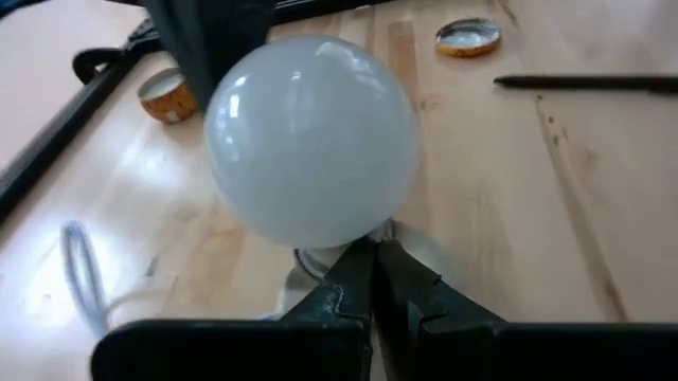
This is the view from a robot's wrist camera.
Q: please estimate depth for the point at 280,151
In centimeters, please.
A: 9.0 centimeters
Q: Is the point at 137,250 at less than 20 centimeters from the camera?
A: nope
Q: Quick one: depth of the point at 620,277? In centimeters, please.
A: 17.8 centimeters
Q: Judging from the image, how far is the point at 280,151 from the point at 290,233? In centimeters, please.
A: 2.5 centimeters
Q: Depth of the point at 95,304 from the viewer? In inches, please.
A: 9.6 inches
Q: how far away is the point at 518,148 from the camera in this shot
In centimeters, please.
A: 24.8 centimeters
